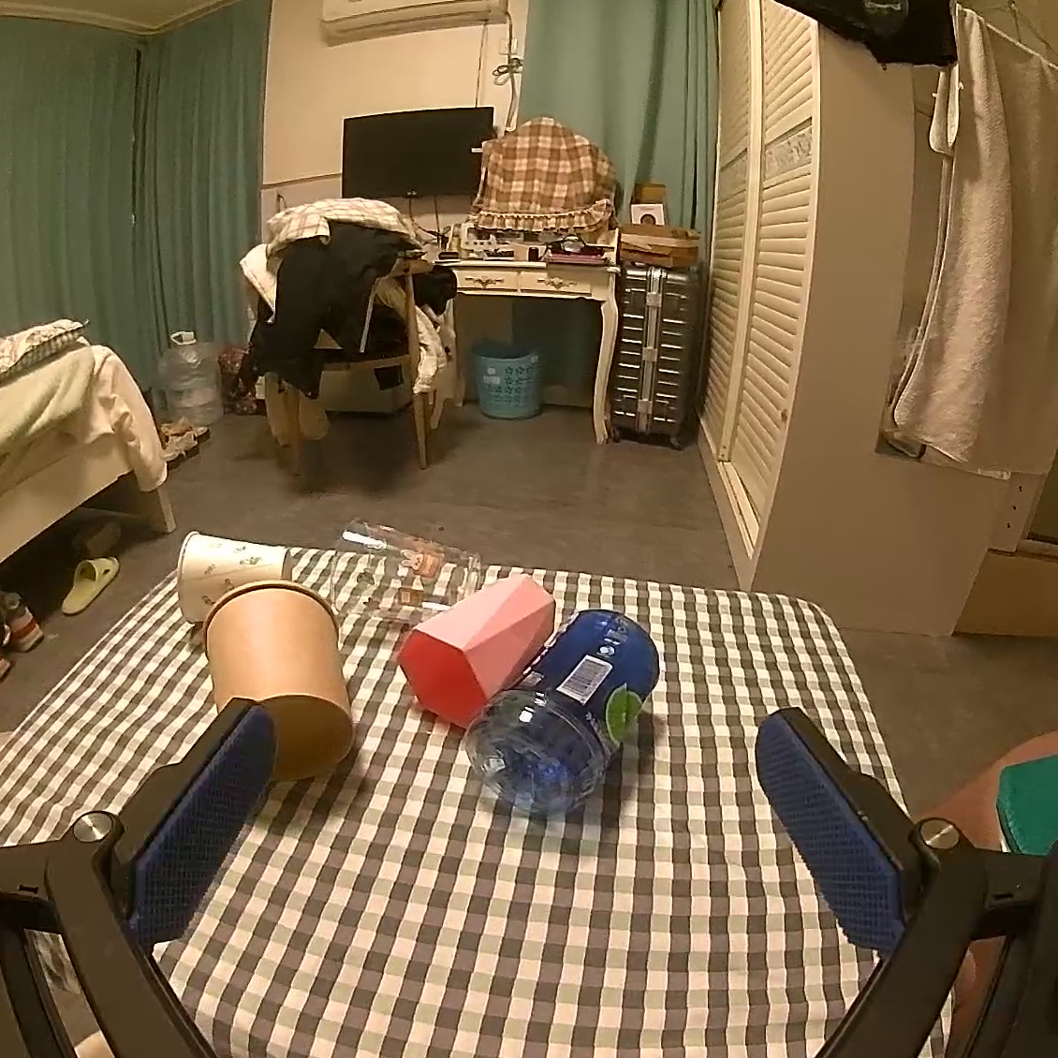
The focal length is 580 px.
Input: Using top-left origin pixel coordinates, which of the white printed paper cup located at column 214, row 564 or the blue bottle located at column 547, row 741 has the maximum vertical coordinate?
Output: the blue bottle
Input: Looking at this photo, which side of the white printed paper cup located at column 214, row 564 holds the blue bottle located at column 547, row 741, right or left?
Output: right
Input: To back away from the white printed paper cup located at column 214, row 564, should the gripper move toward the right or left side of the image?
Output: right
Input: After mirroring the image horizontally, which of the two has the smaller x coordinate, the brown paper cup located at column 271, row 636 or the blue bottle located at column 547, row 741?
Output: the blue bottle
Input: Would it be correct to say the blue bottle located at column 547, row 741 sits farther from the lens than the white printed paper cup located at column 214, row 564?
Output: no
